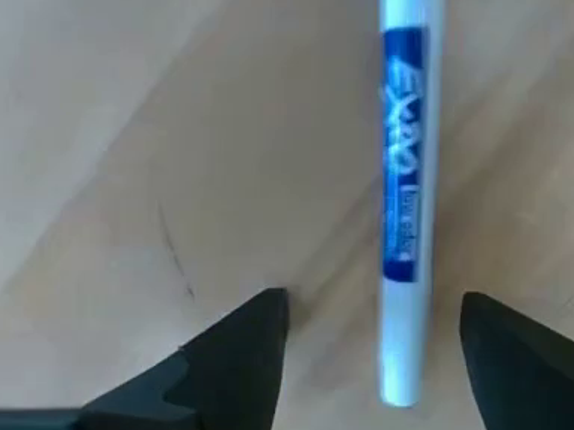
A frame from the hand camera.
The counter at <36, 139> is how far from the camera? A rough figure will do.
10 centimetres
How far into the scene is the blue marker at <402, 184>, counting from the camera? A rough figure will do.
9 centimetres
Has pixel <50, 308> got more than 6 centimetres of space between it and the camera? Write 1 for yes and 0 for no.
1
